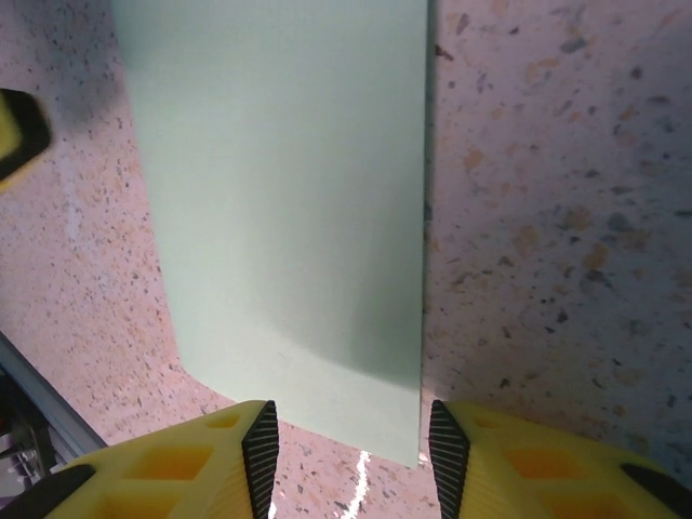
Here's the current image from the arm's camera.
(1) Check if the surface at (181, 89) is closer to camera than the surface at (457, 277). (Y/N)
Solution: N
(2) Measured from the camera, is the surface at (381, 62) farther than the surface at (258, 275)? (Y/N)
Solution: N
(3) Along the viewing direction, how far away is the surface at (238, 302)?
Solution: I'd estimate 0.132 m.
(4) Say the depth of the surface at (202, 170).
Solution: 0.124 m from the camera.
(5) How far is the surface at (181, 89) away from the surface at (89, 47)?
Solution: 0.053 m or so.
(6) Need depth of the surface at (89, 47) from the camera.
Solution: Roughly 0.143 m.
